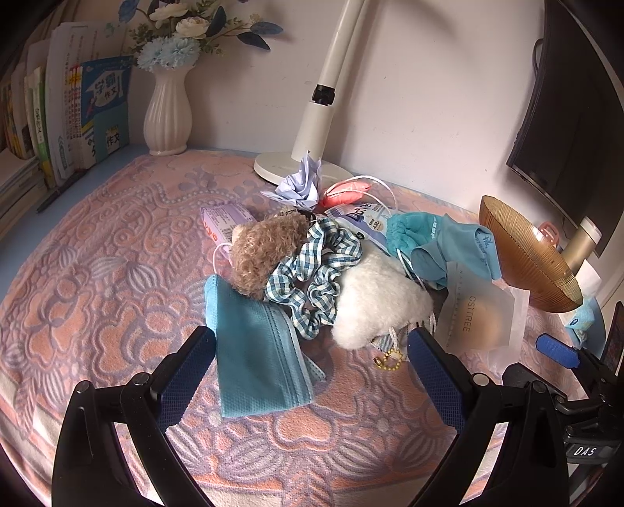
Which one is more in the foreground, the checked scrunchie at pixel (x=312, y=280) or the surface at (x=350, y=454)? surface at (x=350, y=454)
Which one is more in the foreground, the blue face mask at pixel (x=253, y=358) or the surface at (x=464, y=158)? blue face mask at pixel (x=253, y=358)
Which one is more in the foreground, the white plush at pixel (x=374, y=308) or the surface at (x=246, y=131)? white plush at pixel (x=374, y=308)
Which one is more in the foreground, the surface at (x=373, y=426) or the surface at (x=301, y=460)? surface at (x=301, y=460)
How far apart are the white plush at pixel (x=374, y=308) and the surface at (x=246, y=131) in real space, point to point in inches? Just the number. 15.6
